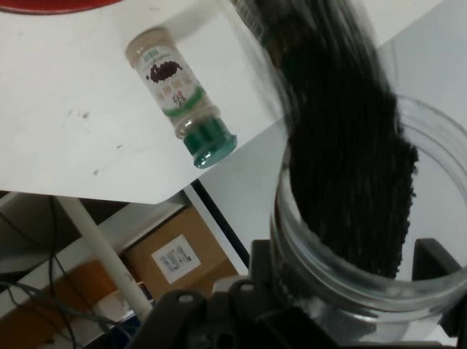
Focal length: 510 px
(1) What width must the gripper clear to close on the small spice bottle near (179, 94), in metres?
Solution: Around 0.033 metres, I'd say.
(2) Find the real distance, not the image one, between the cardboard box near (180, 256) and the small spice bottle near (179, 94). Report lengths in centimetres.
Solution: It's about 101.7 centimetres.
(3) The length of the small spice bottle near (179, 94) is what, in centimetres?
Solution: It measures roughly 10.7 centimetres.
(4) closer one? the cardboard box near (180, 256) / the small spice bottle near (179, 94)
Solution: The small spice bottle sits closer.
